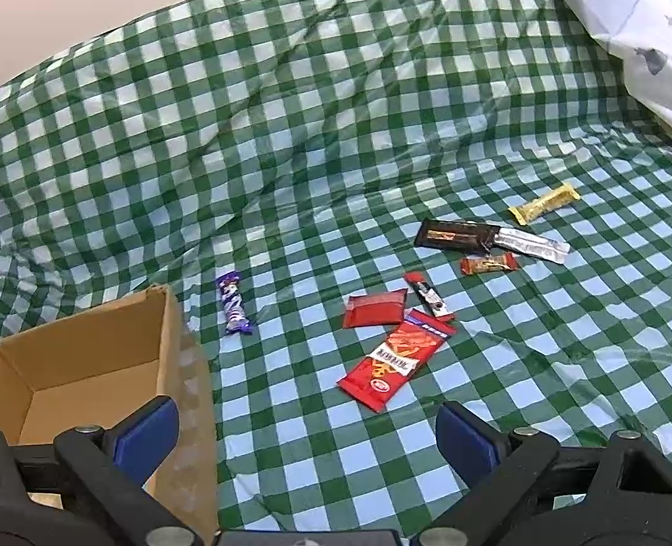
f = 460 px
The Euclidean distance from the surface at (423, 72) to the surface at (140, 109) measures 47.8 cm.
The surface at (530, 320) and the surface at (217, 211) sit about 50.5 cm from each other.
A straight line from the surface at (607, 328) to the surface at (581, 338) would be 3.7 cm long.
The scene depth at the surface at (581, 338) is 46.3 cm.
In the comparison between the surface at (530, 320) and the surface at (140, 109), the closer to the camera is the surface at (530, 320).
